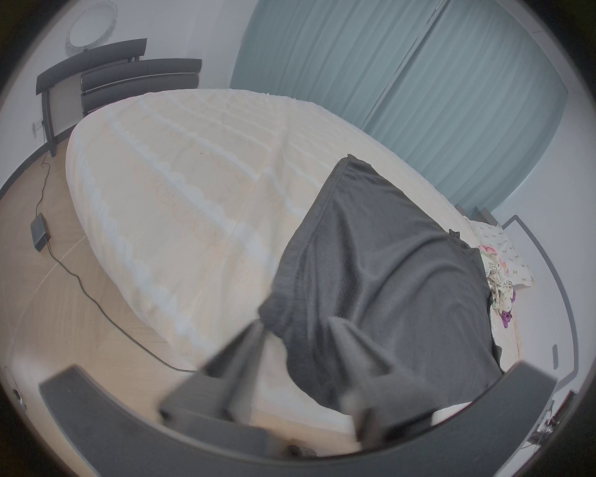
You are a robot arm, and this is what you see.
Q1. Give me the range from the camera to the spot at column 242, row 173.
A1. 0.172 meters

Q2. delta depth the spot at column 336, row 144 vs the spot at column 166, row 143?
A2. 0.245 meters

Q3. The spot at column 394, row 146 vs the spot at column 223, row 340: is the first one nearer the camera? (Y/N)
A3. N

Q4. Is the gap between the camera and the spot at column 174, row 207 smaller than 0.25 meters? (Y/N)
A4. Y

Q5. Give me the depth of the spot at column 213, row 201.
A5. 0.135 meters

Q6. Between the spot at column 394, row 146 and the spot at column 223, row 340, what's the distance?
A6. 1.755 meters

